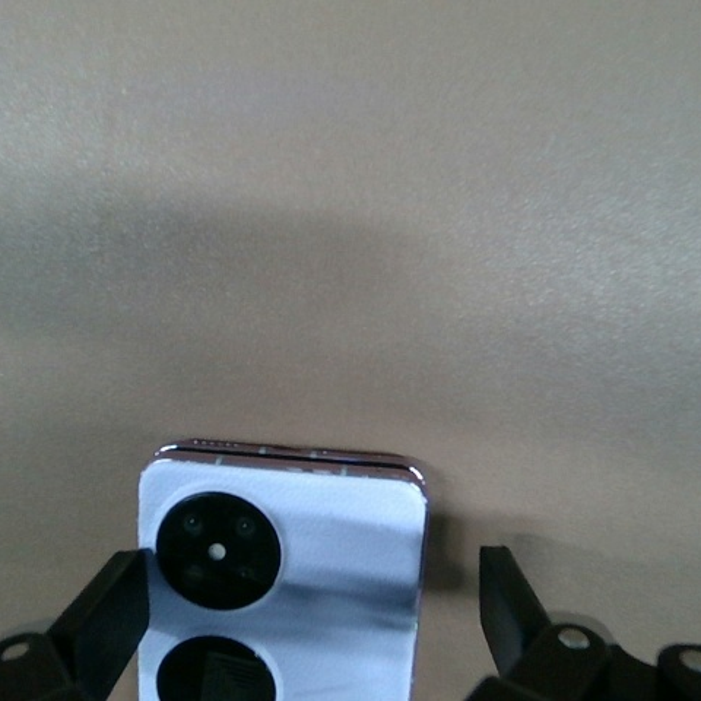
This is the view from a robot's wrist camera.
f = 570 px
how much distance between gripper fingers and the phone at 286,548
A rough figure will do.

2cm

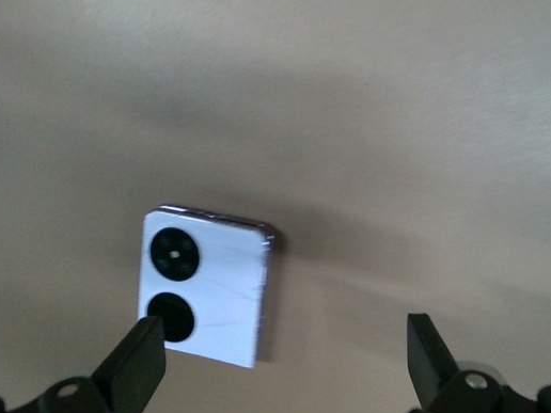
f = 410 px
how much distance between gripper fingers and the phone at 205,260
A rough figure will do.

8cm

